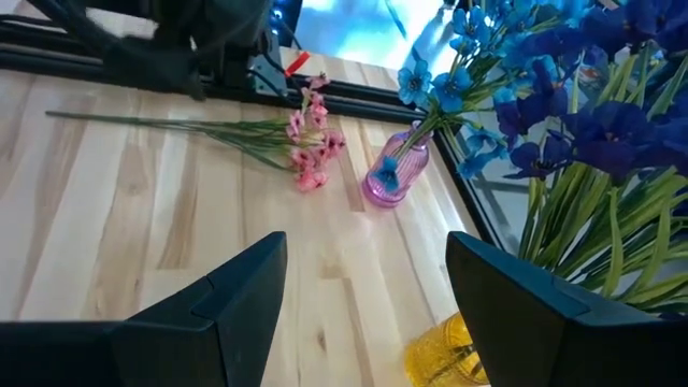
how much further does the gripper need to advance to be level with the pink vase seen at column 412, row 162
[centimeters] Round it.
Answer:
Only counting the approach direction, the pink vase seen at column 412, row 162 is forward of the fingertip plane by 34 centimetres.
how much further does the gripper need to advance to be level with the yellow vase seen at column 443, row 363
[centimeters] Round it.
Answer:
Only counting the approach direction, the yellow vase seen at column 443, row 363 is forward of the fingertip plane by 15 centimetres.
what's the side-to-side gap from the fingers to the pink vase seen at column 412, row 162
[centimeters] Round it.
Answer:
With respect to the gripper tips, the lateral displacement of the pink vase seen at column 412, row 162 is 8 centimetres to the right.
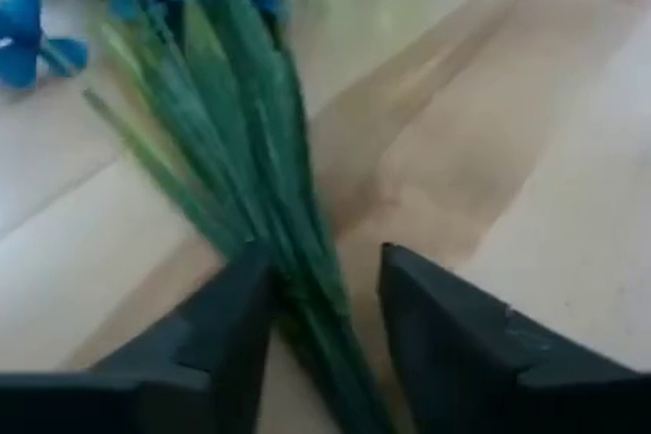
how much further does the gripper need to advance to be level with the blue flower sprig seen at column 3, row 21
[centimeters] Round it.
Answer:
Only counting the approach direction, the blue flower sprig seen at column 3, row 21 is forward of the fingertip plane by 5 centimetres.
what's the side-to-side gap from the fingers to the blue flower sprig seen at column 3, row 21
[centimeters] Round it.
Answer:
With respect to the gripper tips, the lateral displacement of the blue flower sprig seen at column 3, row 21 is 9 centimetres to the left.
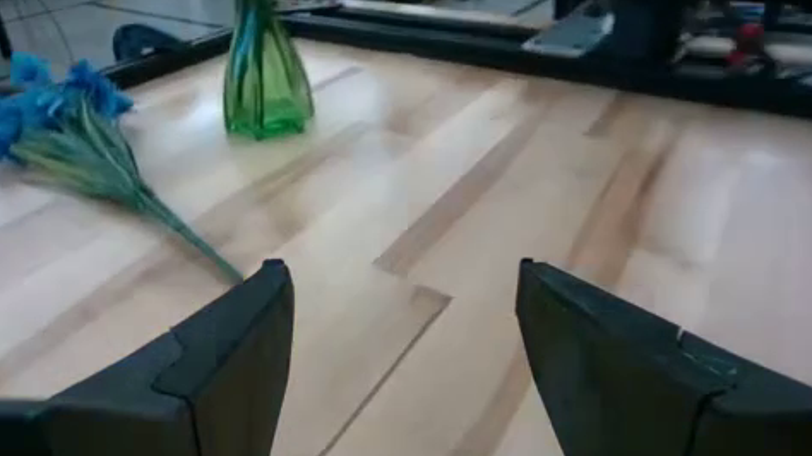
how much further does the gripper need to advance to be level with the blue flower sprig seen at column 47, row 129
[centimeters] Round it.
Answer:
Only counting the approach direction, the blue flower sprig seen at column 47, row 129 is forward of the fingertip plane by 26 centimetres.
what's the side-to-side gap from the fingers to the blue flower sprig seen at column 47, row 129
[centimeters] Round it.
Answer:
With respect to the gripper tips, the lateral displacement of the blue flower sprig seen at column 47, row 129 is 22 centimetres to the left.
